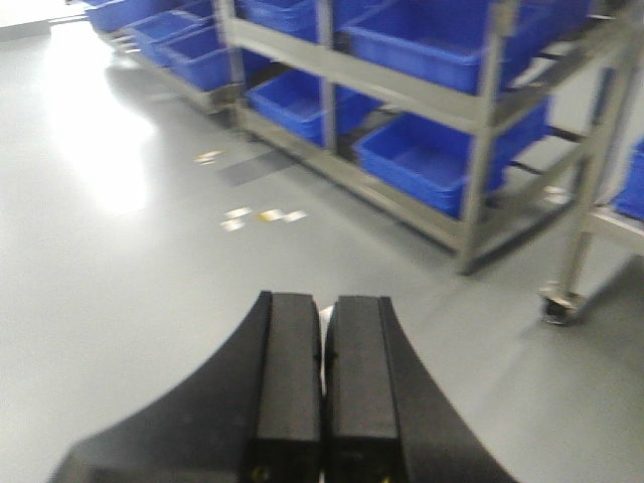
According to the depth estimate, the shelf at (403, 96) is 1.5 m from the camera.
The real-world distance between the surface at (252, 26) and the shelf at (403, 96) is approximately 0.9 m.
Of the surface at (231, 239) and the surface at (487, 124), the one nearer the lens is the surface at (487, 124).
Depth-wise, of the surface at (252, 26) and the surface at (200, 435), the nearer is the surface at (200, 435).
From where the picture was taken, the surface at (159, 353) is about 1.4 m away.
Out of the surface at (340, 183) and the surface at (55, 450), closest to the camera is the surface at (55, 450).
